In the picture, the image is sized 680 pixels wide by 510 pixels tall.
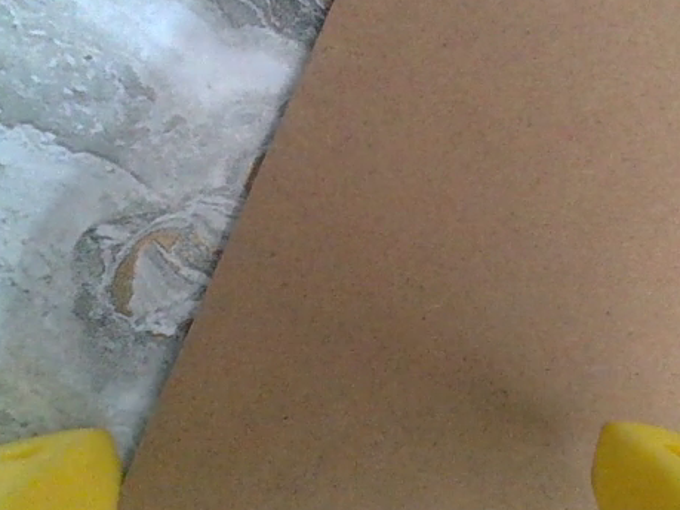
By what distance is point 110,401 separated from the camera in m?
0.091

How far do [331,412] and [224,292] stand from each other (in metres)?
0.029

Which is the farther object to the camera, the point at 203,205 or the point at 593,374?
the point at 593,374

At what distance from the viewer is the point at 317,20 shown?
0.314ft

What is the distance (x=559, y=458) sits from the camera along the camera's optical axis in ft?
0.382

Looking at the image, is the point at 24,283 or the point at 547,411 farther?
the point at 547,411

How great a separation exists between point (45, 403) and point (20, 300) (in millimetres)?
16

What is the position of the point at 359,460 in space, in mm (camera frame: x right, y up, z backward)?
(3, -37, -106)

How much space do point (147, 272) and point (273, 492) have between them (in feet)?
0.146

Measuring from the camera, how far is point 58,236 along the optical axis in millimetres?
84

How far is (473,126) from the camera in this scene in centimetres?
10.5

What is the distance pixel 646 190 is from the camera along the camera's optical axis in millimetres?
116

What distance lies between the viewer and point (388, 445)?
4.22 inches

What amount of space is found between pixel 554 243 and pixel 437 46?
0.143 ft

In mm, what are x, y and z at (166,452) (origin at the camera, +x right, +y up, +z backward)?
(-29, -33, -96)

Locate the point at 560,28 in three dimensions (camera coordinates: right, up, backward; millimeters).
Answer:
(42, 43, -109)

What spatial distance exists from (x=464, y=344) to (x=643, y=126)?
0.057m

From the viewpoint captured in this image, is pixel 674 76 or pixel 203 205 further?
pixel 674 76

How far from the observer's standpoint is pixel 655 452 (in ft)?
0.255

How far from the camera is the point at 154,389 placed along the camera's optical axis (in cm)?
9.4

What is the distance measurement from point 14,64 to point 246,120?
33 mm
